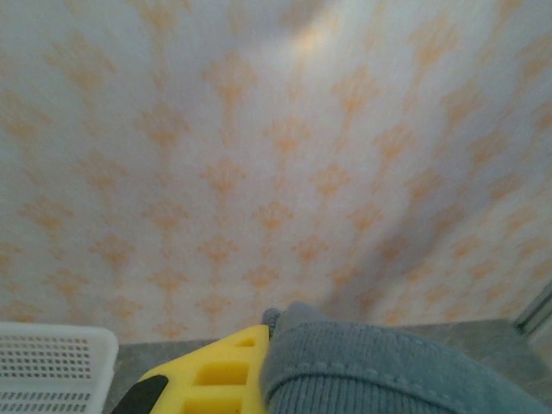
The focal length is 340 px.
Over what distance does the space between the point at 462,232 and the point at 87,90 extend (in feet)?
1.89

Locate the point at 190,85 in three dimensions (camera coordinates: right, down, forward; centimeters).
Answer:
(-8.5, -12.7, 35.1)

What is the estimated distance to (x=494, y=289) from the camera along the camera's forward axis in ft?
2.25

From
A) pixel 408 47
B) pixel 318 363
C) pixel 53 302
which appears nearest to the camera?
pixel 318 363

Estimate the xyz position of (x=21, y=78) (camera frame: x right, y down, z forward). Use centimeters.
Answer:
(-23.9, -12.3, 32.1)

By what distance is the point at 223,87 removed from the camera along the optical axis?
35.8 centimetres

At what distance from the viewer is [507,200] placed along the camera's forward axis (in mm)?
535

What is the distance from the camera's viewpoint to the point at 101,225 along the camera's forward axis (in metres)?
0.44

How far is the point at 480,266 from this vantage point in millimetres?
633

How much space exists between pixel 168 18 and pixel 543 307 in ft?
2.90

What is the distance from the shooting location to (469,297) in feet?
2.26

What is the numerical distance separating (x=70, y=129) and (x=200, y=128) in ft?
0.45

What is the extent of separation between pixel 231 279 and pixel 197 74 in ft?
1.04

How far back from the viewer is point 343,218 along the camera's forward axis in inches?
19.70

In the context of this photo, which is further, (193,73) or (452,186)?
(452,186)

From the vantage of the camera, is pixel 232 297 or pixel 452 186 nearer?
pixel 452 186

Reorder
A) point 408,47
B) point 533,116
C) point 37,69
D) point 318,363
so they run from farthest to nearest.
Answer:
point 533,116 > point 408,47 > point 37,69 > point 318,363

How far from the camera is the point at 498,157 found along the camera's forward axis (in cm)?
47.9

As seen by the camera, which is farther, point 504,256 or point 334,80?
point 504,256

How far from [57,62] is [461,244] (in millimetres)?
627

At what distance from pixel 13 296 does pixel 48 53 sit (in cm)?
36.1

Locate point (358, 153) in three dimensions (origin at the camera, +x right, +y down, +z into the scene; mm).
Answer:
(111, -69, 437)

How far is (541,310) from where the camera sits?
0.73 metres
